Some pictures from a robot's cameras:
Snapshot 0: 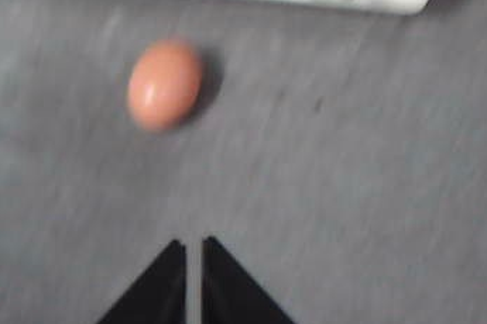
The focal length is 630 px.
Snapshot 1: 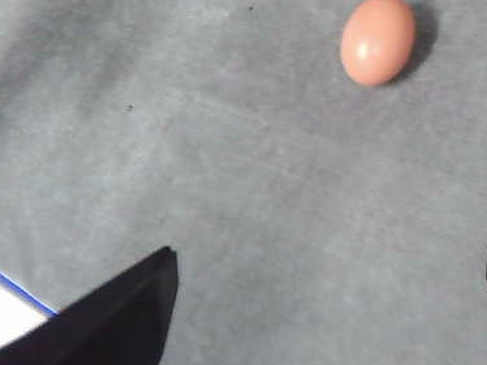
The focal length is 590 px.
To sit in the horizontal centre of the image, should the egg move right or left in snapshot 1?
left

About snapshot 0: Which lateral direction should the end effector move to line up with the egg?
left

